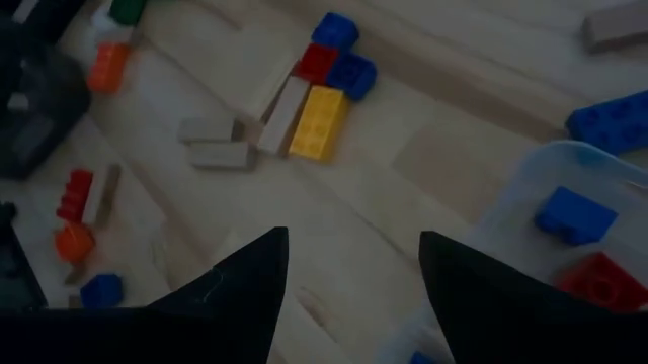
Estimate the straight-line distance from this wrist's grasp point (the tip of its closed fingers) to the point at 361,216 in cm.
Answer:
16.7

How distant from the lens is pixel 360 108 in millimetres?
298

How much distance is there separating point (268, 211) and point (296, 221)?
3.1cm

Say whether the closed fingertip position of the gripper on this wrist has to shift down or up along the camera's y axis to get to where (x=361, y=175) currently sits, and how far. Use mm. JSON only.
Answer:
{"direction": "up", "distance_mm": 26}

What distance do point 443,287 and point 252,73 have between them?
1.067 ft

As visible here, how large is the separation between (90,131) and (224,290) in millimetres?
495

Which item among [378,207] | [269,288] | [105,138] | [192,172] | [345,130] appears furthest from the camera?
[105,138]

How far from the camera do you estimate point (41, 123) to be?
43.6 centimetres

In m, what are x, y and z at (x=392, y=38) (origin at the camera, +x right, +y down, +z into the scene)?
(0.061, -0.133, 0.301)

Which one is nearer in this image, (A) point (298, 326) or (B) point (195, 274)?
(A) point (298, 326)

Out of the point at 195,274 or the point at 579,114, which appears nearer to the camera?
the point at 579,114

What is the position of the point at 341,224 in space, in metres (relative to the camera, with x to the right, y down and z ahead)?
(0.013, 0.035, 0.281)

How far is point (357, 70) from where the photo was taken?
0.282 meters

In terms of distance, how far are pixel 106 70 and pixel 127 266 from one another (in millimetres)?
259

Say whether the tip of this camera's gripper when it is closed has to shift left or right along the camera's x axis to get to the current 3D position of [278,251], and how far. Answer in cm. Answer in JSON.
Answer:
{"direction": "left", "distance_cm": 2.3}

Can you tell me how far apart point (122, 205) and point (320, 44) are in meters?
0.297

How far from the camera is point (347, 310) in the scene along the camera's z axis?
26.3 centimetres

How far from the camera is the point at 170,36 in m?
0.423

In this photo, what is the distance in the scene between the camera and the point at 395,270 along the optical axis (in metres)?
0.256

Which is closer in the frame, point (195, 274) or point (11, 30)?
point (195, 274)

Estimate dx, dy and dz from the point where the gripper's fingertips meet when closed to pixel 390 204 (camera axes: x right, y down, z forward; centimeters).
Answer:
(4.2, -0.1, 16.0)

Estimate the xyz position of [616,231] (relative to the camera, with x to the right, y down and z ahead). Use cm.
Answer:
(18.6, 3.0, 20.9)

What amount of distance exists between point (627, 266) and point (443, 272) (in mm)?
196

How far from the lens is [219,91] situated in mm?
369

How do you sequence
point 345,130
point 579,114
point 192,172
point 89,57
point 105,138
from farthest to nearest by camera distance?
point 89,57 → point 105,138 → point 192,172 → point 345,130 → point 579,114

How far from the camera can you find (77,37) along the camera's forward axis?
0.511 meters

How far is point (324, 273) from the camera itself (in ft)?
0.909
